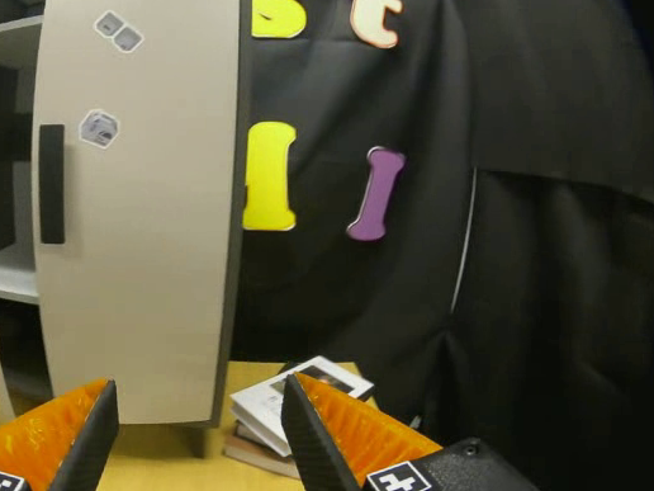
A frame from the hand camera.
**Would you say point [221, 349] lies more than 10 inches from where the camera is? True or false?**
true

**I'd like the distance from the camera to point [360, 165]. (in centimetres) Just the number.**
111.2

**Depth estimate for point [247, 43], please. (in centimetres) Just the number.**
41.6

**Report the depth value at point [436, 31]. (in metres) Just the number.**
1.039

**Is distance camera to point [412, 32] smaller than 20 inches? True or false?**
false

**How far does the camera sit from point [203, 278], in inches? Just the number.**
18.4

